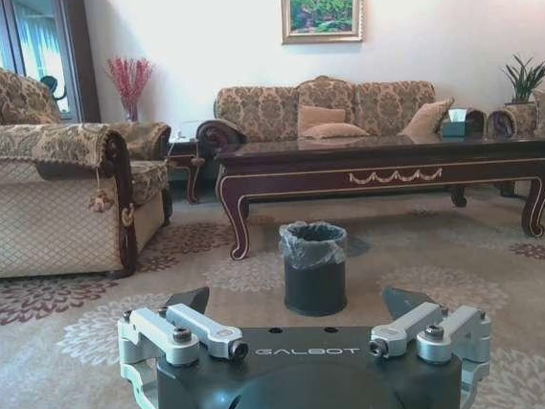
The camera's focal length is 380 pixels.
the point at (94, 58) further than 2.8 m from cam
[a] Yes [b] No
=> a
